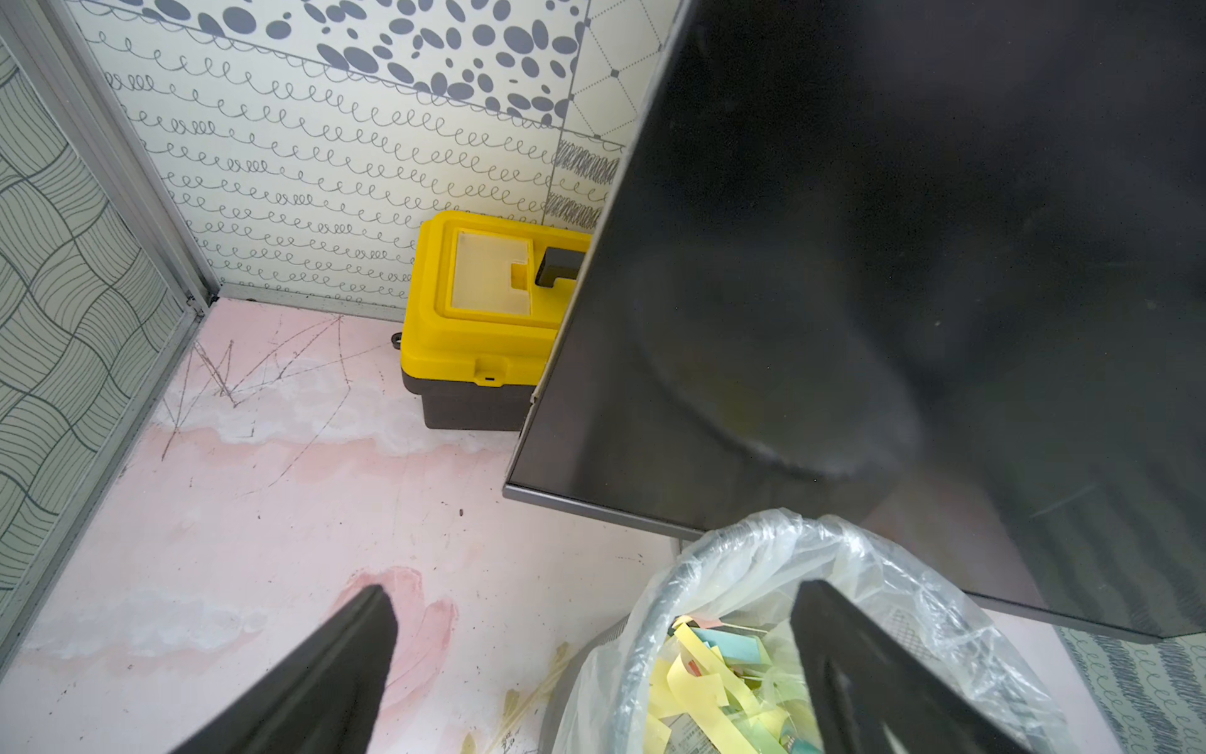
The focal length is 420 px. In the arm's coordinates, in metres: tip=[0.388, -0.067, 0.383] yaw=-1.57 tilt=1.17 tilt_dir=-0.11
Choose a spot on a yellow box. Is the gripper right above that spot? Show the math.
Yellow box: at (462, 344)
Spot straight below the gripper: (489, 704)
Offset right in the image ≈ -0.068 m
Offset up in the image ≈ 0.222 m
Image right, in the arm's axes = (cos(yaw), sin(yaw)) = (cos(-1.57), sin(-1.57)) = (0.001, -1.000)
Image up, in the arm's axes = (-sin(yaw), cos(yaw)) = (1.000, 0.001)
Move = offset right × image right + offset up × image up = -0.068 × (0.001, -1.000) + 0.222 × (1.000, 0.001) = (0.222, 0.068) m
New position = tip + move = (0.388, -0.067) + (0.222, 0.068) = (0.610, 0.001) m
Distance to move = √(0.222² + 0.068²) = 0.232 m
Lined up (within 0.02 m)? 0.232 ≥ 0.02, so no
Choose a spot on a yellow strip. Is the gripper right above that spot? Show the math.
Yellow strip: at (693, 689)
Spot straight below the gripper: (489, 704)
Offset right in the image ≈ 0.137 m
Offset up in the image ≈ 0.004 m
Image right, in the arm's axes = (cos(yaw), sin(yaw)) = (cos(-1.57), sin(-1.57)) = (0.001, -1.000)
Image up, in the arm's axes = (-sin(yaw), cos(yaw)) = (1.000, 0.001)
Move = offset right × image right + offset up × image up = 0.137 × (0.001, -1.000) + 0.004 × (1.000, 0.001) = (0.004, -0.137) m
New position = tip + move = (0.388, -0.067) + (0.004, -0.137) = (0.392, -0.204) m
Distance to move = √(0.004² + (-0.137)²) = 0.137 m
Lined up (within 0.02 m)? 0.137 ≥ 0.02, so no
